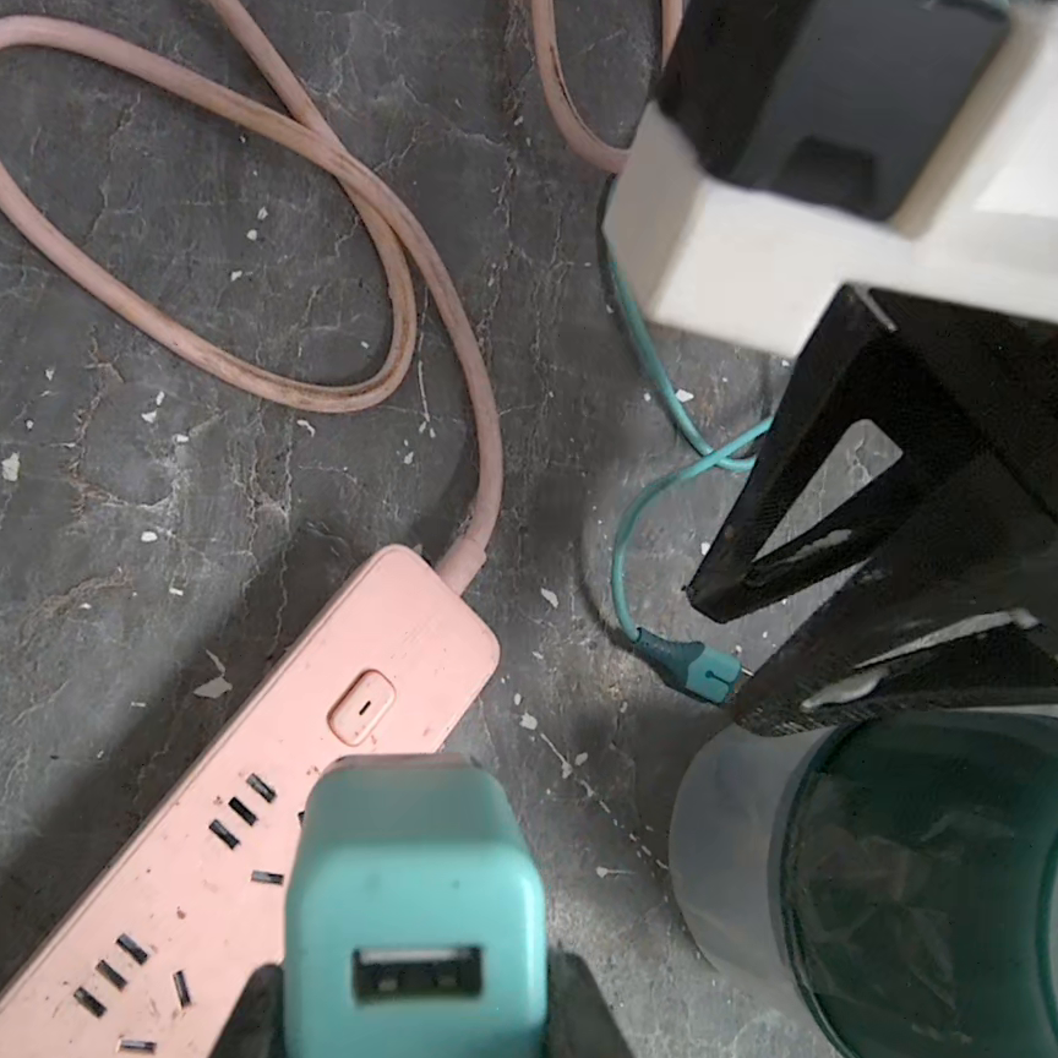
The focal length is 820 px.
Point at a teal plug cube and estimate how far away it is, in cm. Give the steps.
Pixel: (416, 1046)
Opposite edges: (283, 1030), (547, 1028)
Span in pixels = √((547 - 283)² + (1030 - 1028)²) = 264 px
True span ≈ 2.6 cm
Depth = focal length · true span / span in pixels = 820 · 2.6 / 264 = 8.1 cm
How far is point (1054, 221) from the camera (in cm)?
12.2
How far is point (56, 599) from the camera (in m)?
0.214
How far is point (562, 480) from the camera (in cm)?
26.4
